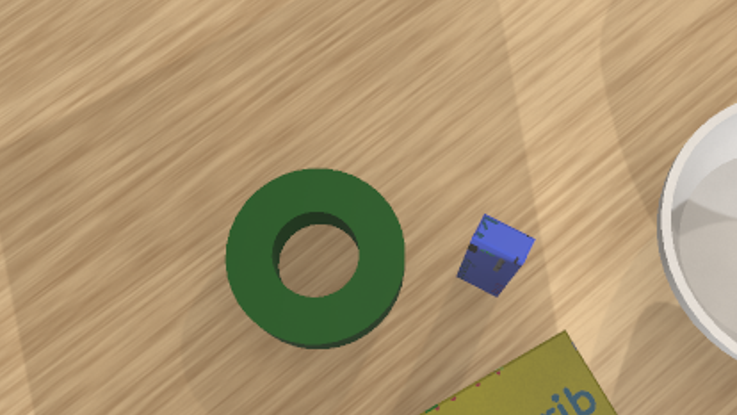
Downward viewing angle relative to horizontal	74°
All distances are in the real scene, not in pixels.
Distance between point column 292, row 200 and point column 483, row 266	76 mm
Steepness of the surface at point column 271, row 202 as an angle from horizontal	0°
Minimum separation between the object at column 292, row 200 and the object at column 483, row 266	20 mm
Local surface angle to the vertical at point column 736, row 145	38°
